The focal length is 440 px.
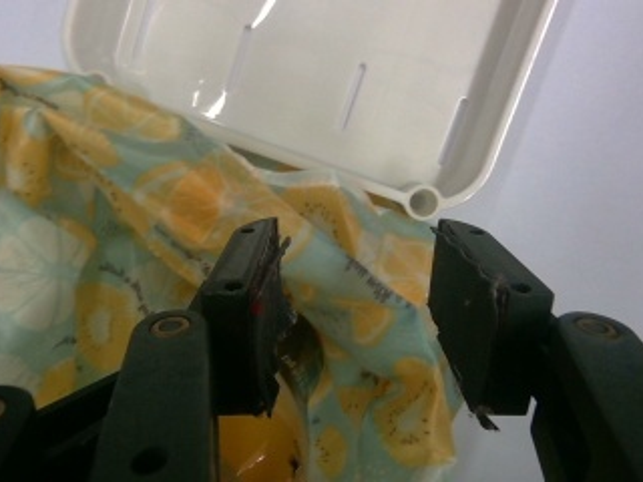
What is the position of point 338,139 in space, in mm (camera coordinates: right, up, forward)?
(9, 53, 228)

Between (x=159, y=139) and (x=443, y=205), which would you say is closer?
(x=159, y=139)

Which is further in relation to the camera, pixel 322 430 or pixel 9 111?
pixel 322 430

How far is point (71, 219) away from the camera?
0.165 metres

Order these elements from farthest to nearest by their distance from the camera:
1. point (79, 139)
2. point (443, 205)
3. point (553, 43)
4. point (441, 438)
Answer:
point (553, 43), point (443, 205), point (441, 438), point (79, 139)

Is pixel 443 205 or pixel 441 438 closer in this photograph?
pixel 441 438

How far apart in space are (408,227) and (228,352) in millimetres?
139

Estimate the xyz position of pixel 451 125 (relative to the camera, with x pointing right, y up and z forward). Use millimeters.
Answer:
(66, 59, 224)

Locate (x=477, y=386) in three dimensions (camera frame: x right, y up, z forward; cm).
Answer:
(2.9, -2.7, 8.2)

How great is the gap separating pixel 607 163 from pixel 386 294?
0.157m

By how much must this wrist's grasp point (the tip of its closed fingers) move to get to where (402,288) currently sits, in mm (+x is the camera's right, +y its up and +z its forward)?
(23, -11, 57)

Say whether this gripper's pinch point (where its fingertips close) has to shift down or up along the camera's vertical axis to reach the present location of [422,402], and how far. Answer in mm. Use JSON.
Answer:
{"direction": "down", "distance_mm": 50}

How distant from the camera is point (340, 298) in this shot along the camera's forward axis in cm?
15.0

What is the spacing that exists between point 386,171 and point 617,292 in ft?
0.453

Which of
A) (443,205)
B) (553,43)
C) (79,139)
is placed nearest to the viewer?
(79,139)

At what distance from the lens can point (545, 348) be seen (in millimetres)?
74

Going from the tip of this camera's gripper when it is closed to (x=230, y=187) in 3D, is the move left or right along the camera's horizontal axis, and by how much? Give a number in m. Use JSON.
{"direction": "left", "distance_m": 0.037}

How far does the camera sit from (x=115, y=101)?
0.442ft

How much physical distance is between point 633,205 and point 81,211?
0.862 feet

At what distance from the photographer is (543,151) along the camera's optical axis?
22.5 centimetres

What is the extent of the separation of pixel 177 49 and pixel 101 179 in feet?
0.345

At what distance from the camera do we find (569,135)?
0.731 feet

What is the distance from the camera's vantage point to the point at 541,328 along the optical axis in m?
0.075

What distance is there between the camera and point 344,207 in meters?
0.174

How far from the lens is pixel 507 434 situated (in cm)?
24.2

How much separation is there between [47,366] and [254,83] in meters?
0.160

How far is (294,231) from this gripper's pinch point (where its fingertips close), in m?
0.032
